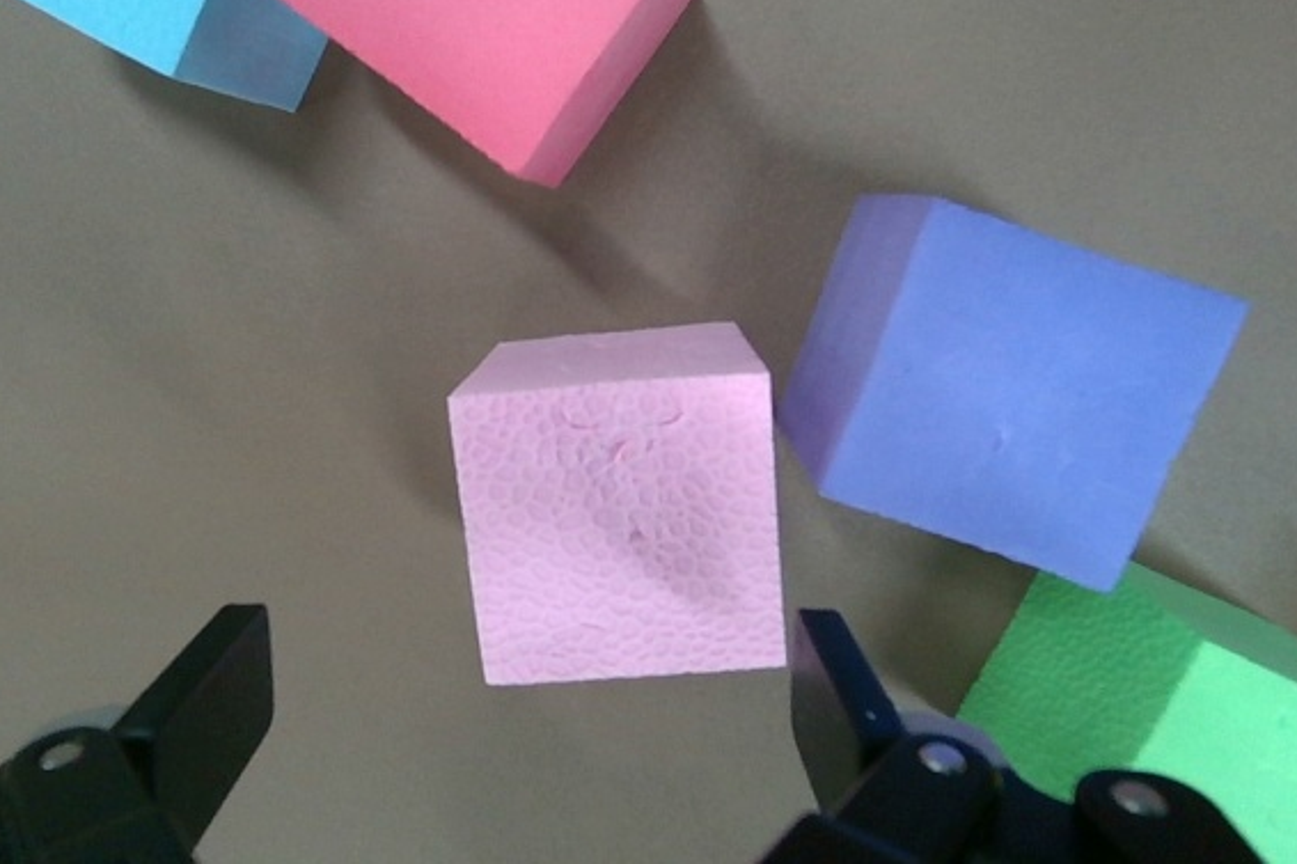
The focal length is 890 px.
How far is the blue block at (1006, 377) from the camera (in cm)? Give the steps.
Physical size ≈ 5.9 cm
Endpoints: (952, 537), (1054, 240)
Size in pixels = sqrt((1054 - 952)^2 + (537 - 240)^2) = 314 px
Distance from the camera = focal length * physical size / size in pixels = 890 * 5.9 / 314 = 16.7 cm
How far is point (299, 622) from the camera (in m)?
0.242
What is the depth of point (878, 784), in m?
0.093
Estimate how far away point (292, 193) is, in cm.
22.6
